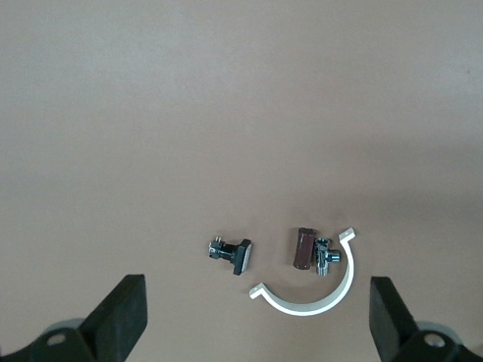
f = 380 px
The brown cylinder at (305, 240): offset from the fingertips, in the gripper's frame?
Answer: 4.7 centimetres to the right / 11.2 centimetres down / 42.8 centimetres forward
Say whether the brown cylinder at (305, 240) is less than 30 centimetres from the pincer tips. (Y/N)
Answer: N
